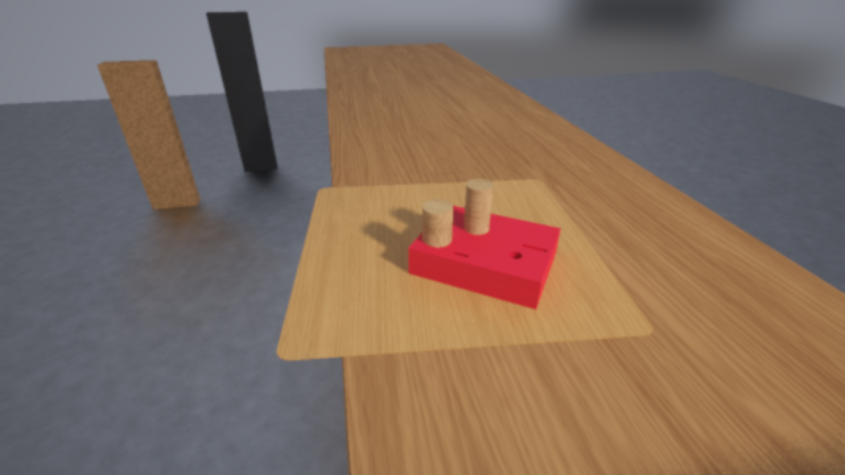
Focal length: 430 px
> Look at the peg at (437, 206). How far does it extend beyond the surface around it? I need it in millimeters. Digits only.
41
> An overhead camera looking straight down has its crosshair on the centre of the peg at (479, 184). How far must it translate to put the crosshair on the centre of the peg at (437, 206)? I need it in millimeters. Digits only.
52
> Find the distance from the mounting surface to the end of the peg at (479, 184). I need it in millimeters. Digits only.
56
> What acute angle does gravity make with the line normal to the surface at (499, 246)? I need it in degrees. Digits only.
0
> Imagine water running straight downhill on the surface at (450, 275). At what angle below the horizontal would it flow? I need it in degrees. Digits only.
90
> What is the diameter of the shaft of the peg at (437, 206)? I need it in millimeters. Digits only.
32
